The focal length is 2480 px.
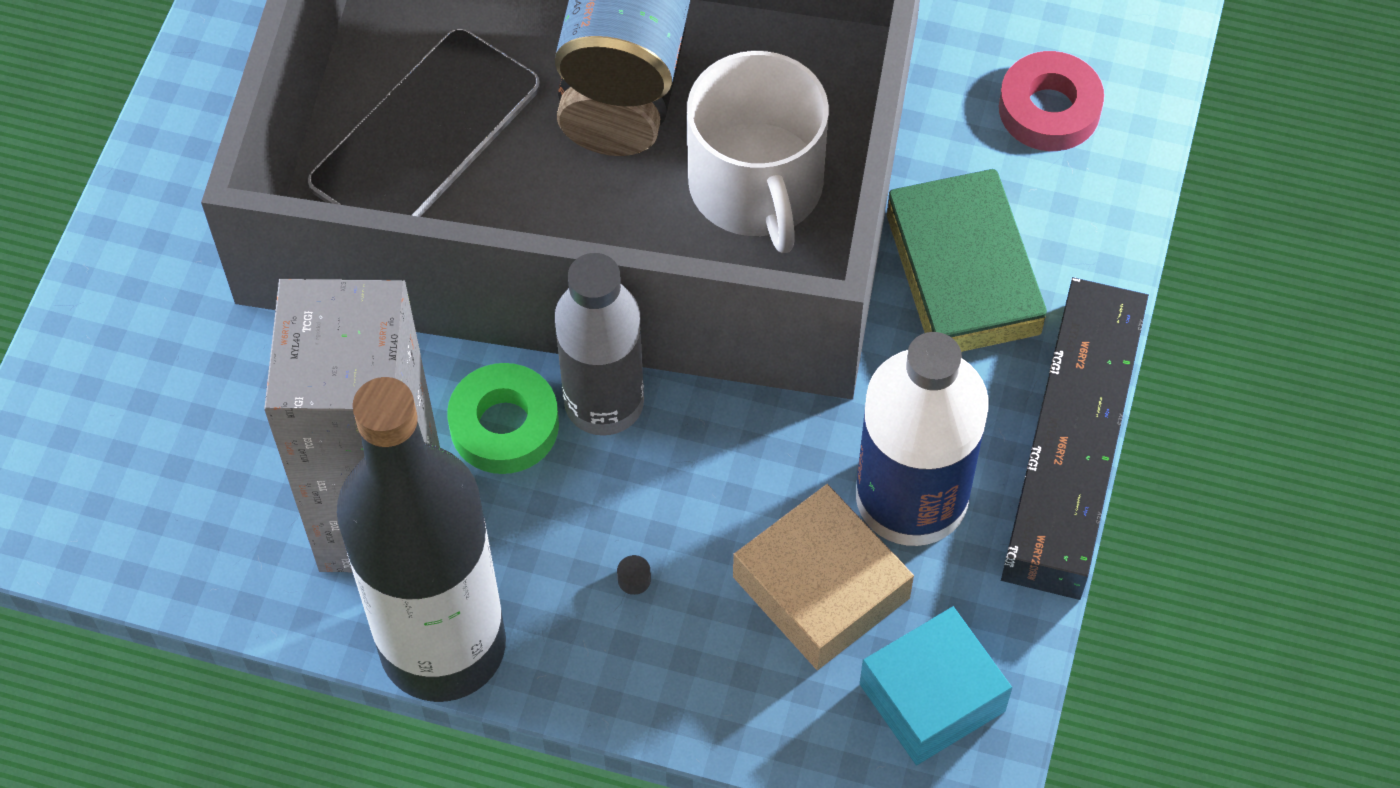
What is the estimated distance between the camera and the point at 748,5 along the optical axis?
1694 millimetres

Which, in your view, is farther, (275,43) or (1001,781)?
(275,43)

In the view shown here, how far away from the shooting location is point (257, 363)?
156.8cm

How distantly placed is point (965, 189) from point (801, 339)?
0.175m

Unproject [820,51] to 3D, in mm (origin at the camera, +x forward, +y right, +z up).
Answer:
(1678, 81, 232)

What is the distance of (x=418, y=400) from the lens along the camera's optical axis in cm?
141.9

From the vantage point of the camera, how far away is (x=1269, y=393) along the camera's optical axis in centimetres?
260.8

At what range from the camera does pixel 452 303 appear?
1.537 m

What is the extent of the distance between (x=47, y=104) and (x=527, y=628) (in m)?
1.525

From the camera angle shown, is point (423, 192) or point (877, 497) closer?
point (877, 497)

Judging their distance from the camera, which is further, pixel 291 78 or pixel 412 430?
pixel 291 78

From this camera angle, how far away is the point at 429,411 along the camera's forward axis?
147.1 cm

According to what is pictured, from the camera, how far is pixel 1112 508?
100.21 inches

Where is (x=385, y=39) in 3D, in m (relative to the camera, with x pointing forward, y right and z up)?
(1.684, -0.213, 0.241)

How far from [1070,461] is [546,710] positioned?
1.138ft

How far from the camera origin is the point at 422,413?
56.61 inches

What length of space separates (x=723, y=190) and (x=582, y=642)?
304mm
